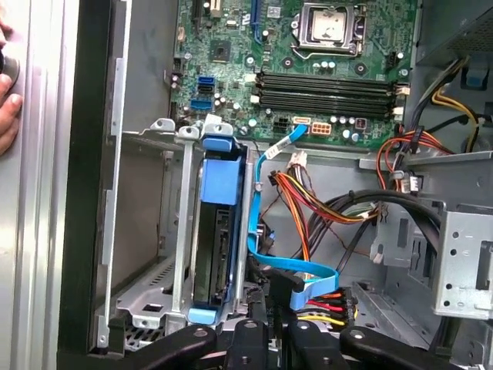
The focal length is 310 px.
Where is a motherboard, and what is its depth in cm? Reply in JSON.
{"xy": [273, 65], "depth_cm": 32.3}
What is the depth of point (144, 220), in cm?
29.4
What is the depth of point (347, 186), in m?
0.334
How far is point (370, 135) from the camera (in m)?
0.321
